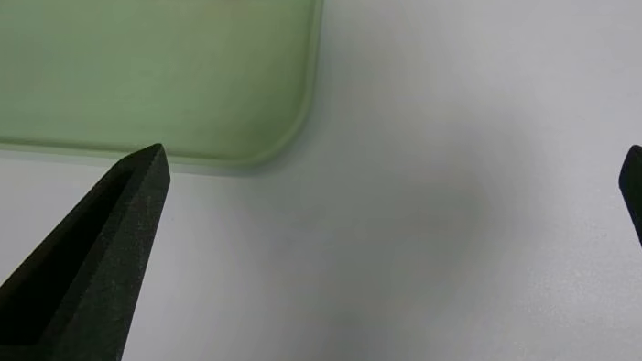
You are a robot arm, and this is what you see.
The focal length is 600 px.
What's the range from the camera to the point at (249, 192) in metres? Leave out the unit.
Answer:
0.271
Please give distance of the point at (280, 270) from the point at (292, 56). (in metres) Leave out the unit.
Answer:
0.097
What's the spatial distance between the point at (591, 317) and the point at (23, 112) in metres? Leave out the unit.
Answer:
0.283
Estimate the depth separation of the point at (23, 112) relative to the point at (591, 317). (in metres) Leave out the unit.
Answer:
0.079
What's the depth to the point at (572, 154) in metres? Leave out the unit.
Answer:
0.238
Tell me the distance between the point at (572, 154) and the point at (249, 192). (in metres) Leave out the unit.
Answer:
0.140
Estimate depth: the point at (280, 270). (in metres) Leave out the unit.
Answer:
0.262
